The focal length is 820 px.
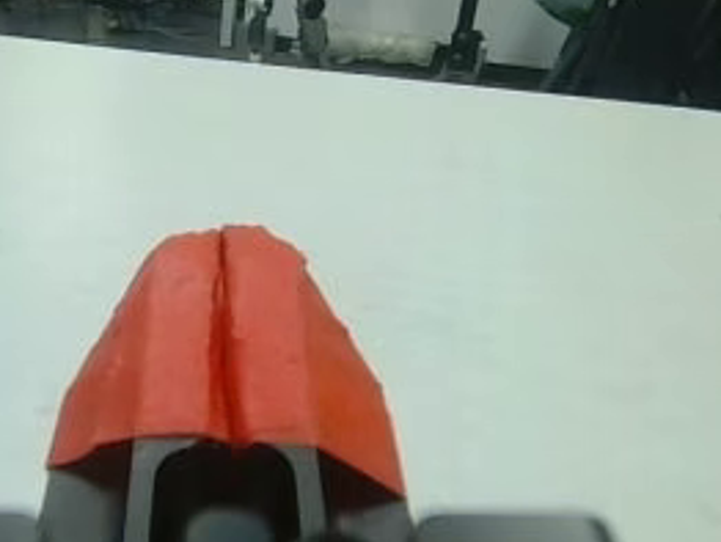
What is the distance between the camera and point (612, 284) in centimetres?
41.2

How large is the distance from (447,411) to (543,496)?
0.047 m

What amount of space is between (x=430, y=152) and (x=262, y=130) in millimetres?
109

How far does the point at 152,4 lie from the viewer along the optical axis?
367.5 centimetres

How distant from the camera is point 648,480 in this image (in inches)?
11.14

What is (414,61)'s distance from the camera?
348.8cm

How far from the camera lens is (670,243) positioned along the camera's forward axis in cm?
46.4

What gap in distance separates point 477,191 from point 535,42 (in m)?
3.092

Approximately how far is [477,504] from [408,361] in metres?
0.078

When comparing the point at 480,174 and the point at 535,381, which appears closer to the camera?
the point at 535,381

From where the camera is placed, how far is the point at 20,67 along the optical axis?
23.60 inches

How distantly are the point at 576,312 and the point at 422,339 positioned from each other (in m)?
0.080

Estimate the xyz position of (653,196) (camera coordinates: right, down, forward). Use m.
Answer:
(0.169, -0.042, 0.525)

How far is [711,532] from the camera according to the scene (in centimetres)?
26.5

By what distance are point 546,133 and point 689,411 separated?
12.72 inches

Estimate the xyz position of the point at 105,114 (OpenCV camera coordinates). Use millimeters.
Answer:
(-167, -104, 530)

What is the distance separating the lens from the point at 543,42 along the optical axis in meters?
3.407

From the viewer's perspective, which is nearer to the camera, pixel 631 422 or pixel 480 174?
pixel 631 422

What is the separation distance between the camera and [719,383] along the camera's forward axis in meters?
0.345

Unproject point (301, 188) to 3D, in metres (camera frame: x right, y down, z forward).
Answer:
(-0.034, -0.046, 0.462)
